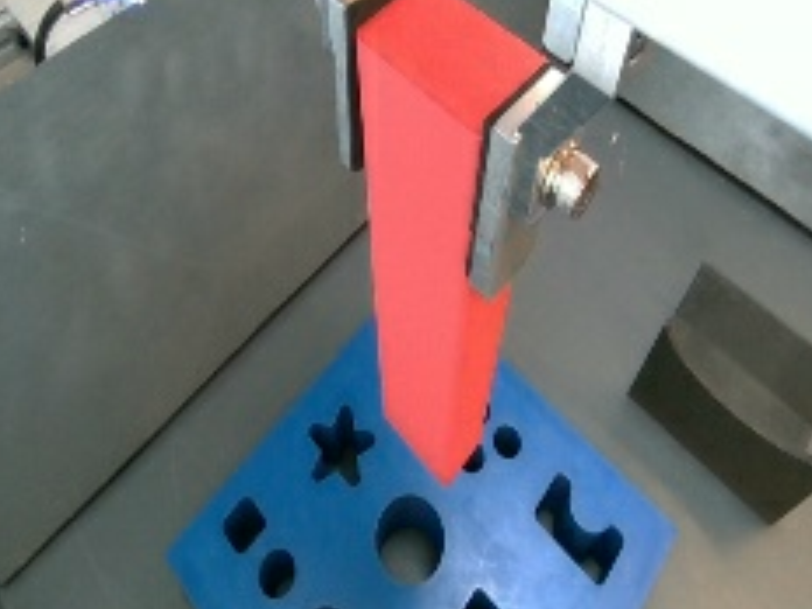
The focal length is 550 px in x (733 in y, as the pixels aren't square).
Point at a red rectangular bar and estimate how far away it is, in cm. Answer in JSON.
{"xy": [432, 68], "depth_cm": 12.1}
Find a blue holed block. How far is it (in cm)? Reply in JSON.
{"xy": [502, 603], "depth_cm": 32.0}
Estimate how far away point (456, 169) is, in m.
0.121
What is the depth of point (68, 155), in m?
0.378
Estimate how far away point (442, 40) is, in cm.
12.5
